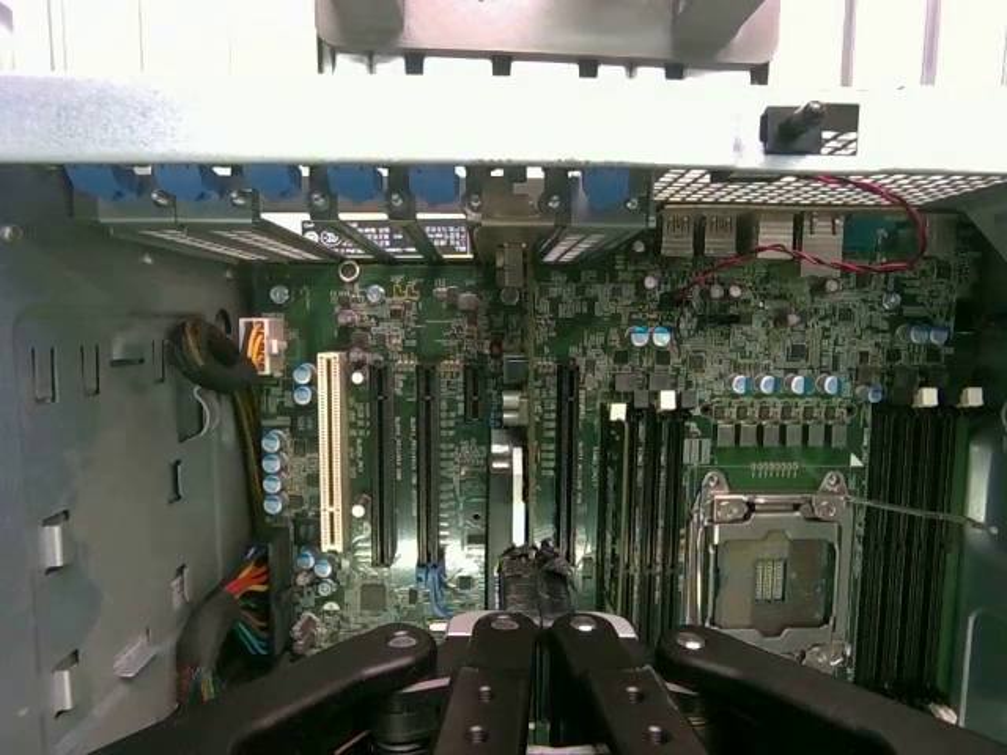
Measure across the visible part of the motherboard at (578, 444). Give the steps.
Real span: about 28.1 cm
Opposite edges: (264, 435), (892, 454)
Span in pixels = sqrt((892 - 264)^2 + (454 - 435)^2) = 628 px
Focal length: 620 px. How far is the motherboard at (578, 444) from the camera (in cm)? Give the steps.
Depth = focal length * real span / span in pixels = 620 * 28.1 / 628 = 27.7 cm
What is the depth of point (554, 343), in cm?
27.4
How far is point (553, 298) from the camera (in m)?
0.272
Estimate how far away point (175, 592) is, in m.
0.217
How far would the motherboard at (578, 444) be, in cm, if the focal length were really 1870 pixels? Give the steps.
Depth = focal length * real span / span in pixels = 1870 * 28.1 / 628 = 83.7 cm
